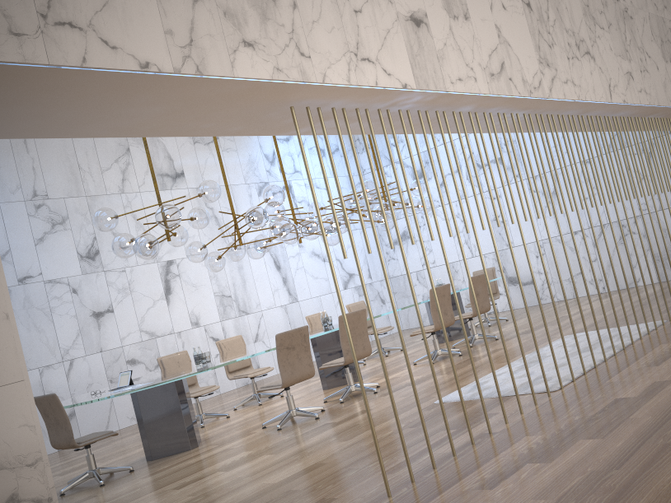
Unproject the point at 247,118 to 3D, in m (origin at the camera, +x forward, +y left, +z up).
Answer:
(4.73, 0.56, 0.86)

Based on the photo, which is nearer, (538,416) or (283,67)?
(283,67)

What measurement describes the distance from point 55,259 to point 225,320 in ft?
10.7

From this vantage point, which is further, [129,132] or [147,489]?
[147,489]

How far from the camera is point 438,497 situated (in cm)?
413

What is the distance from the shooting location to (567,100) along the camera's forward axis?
6.89 m

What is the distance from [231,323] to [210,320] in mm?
457

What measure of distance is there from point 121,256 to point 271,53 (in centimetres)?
475

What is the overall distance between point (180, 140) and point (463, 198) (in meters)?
5.92

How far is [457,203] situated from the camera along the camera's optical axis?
610 inches

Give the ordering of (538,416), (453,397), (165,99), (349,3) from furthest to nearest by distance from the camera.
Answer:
(453,397)
(538,416)
(349,3)
(165,99)

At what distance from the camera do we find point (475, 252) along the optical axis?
50.4 feet

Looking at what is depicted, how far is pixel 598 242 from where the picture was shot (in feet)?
44.3

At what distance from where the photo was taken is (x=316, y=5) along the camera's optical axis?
14.6ft

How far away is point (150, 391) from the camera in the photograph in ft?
26.1

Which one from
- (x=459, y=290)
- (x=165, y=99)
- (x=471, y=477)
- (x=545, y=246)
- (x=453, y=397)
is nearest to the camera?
(x=165, y=99)

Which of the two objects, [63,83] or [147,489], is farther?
[147,489]

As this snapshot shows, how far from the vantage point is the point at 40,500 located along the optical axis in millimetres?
2711

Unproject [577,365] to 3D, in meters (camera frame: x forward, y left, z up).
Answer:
(6.87, -2.31, -1.09)

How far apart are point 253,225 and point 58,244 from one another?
4.21 m

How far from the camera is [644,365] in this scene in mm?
6242

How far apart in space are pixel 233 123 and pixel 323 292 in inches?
423

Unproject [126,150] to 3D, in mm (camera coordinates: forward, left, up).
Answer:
(12728, 3580, 1739)
